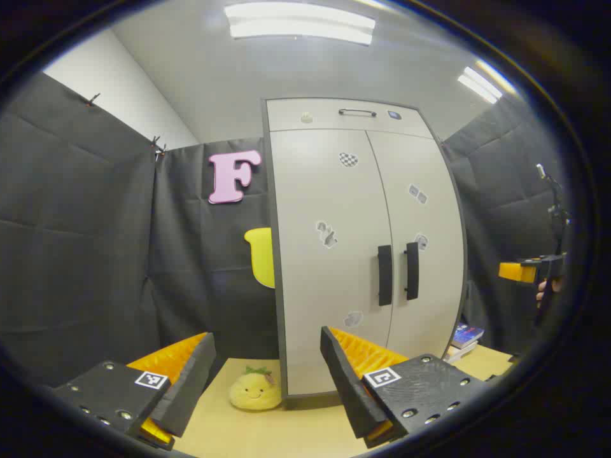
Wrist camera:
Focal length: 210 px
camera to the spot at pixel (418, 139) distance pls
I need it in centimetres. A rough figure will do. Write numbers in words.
fifty-four centimetres
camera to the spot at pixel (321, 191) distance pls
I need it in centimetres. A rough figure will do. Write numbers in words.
forty-six centimetres
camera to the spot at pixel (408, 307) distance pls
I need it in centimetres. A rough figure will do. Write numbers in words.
forty-six centimetres
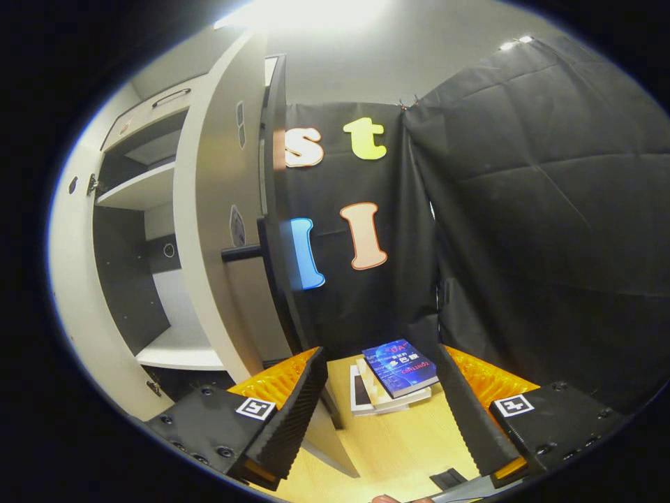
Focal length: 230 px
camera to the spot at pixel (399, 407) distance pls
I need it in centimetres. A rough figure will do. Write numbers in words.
forty-seven centimetres
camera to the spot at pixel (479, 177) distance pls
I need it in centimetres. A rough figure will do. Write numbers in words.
sixty centimetres
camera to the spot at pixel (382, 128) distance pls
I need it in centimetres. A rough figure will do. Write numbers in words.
ninety-eight centimetres
